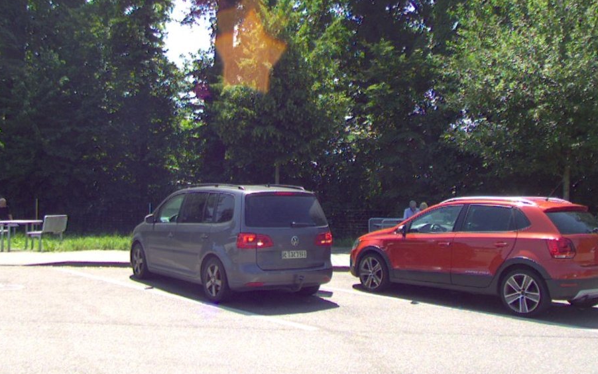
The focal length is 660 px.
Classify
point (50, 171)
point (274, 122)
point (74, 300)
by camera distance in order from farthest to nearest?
1. point (50, 171)
2. point (274, 122)
3. point (74, 300)

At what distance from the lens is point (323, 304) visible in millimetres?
9103

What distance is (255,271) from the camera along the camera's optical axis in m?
8.67

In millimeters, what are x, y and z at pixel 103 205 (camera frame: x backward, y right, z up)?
(-26906, -8231, -767)

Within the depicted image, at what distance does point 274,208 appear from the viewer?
9656 mm

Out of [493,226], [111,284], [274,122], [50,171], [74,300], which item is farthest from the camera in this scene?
[50,171]

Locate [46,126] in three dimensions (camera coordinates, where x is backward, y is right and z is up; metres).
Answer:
(-26.02, -10.39, 2.40)

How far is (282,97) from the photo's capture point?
18127mm

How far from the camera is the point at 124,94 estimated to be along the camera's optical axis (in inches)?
1108

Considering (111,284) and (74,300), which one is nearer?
(74,300)

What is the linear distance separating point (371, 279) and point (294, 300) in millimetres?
1780

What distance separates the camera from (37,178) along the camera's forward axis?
26.6 meters

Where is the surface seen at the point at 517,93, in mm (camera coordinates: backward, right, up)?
(-18464, 5669, 2369)

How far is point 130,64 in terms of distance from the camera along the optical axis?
25589 mm

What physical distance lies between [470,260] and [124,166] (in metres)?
20.8

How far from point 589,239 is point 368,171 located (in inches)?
702

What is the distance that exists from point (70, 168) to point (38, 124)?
2271 mm

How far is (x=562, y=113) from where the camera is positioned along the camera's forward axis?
700 inches

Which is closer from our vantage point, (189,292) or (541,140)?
(189,292)

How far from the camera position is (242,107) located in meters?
18.3

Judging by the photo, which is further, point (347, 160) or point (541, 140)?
point (347, 160)

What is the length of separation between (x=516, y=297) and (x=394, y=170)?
16.6 metres

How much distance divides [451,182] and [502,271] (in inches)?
614
